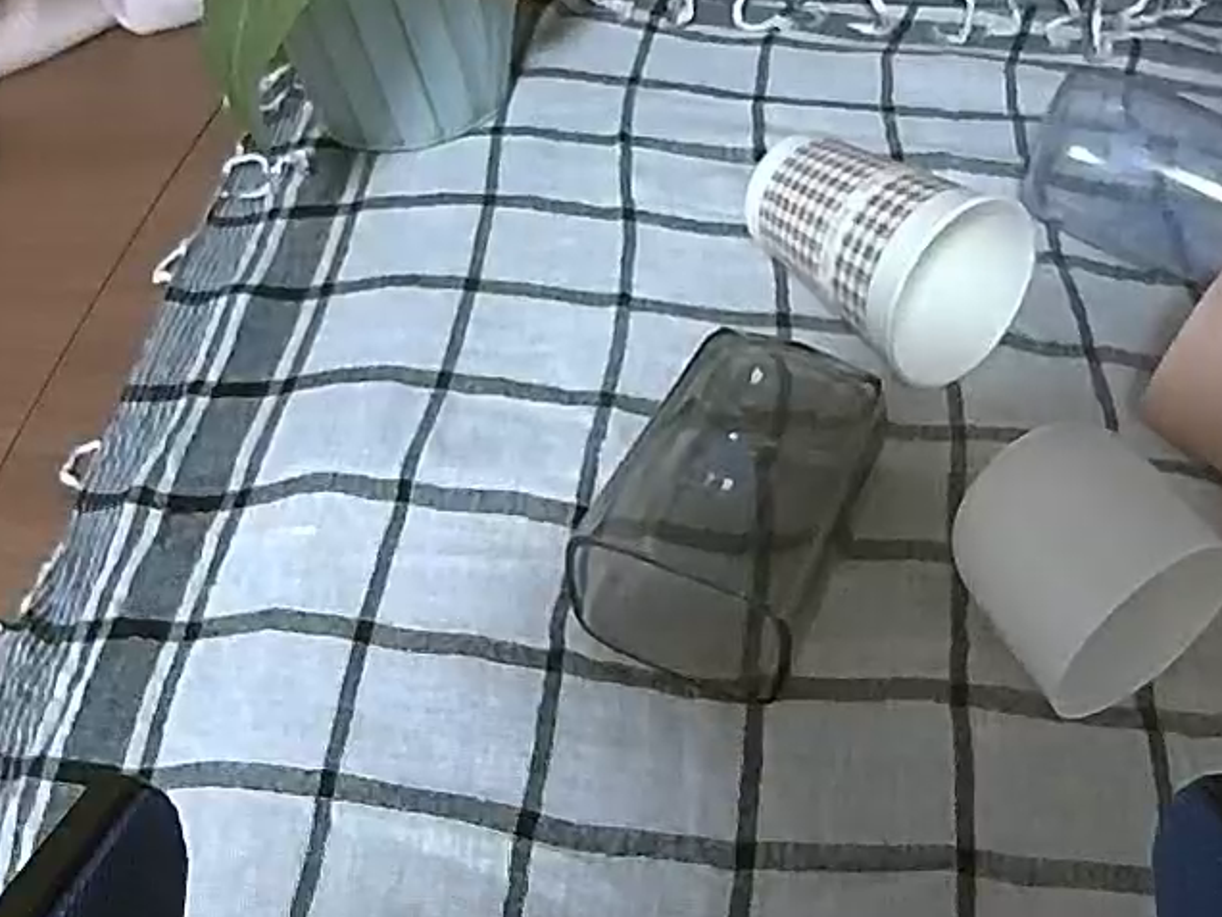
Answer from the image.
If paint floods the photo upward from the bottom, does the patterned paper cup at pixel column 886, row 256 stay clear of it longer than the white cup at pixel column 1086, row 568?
Yes.

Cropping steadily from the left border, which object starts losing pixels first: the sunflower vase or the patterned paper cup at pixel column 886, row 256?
The sunflower vase.

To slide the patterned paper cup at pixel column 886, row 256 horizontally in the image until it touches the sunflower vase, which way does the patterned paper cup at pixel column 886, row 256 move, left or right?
Left.

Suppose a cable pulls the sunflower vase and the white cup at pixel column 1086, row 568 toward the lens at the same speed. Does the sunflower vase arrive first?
No.

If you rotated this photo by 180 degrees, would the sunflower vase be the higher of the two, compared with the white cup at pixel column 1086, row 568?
No.

